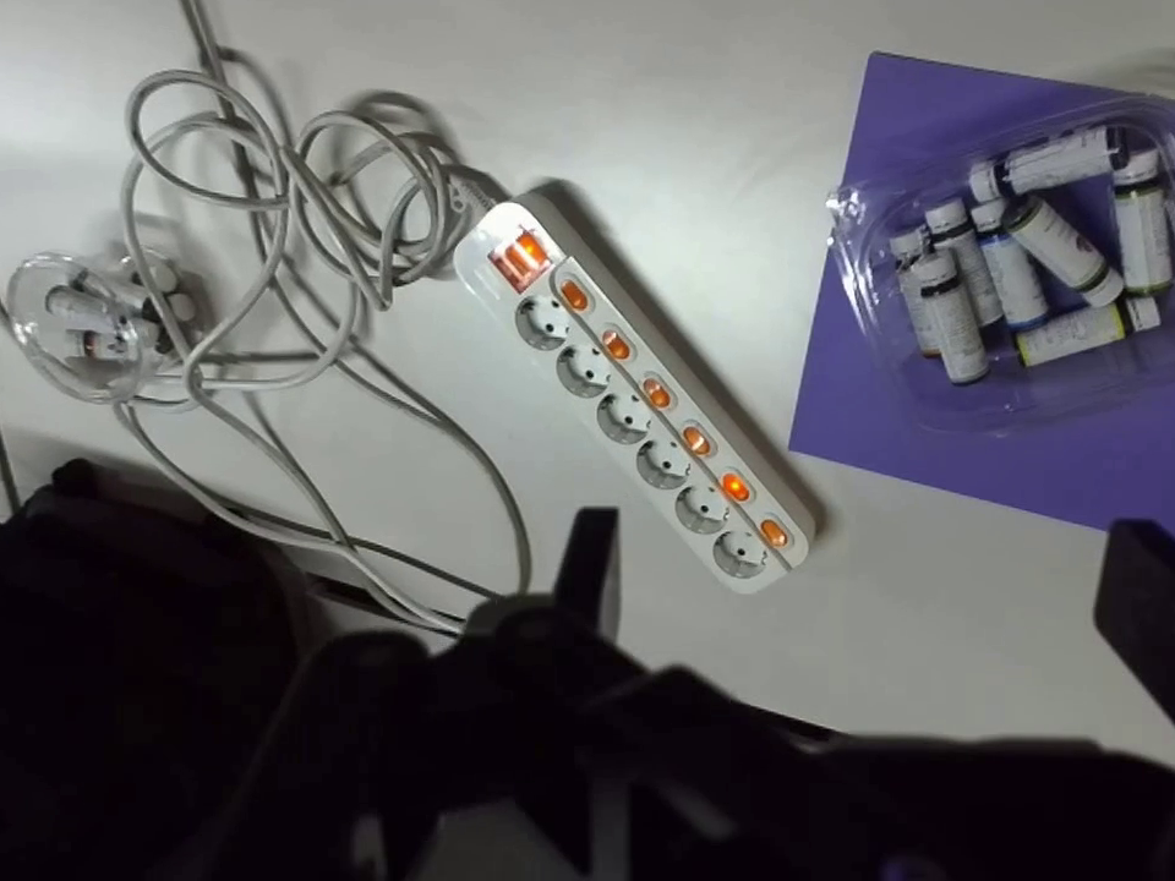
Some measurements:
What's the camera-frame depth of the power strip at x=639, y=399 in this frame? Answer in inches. 23.8 inches from the camera.
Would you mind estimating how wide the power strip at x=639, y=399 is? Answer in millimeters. About 83 millimeters.
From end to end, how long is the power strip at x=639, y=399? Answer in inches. Best guess, 12.3 inches.
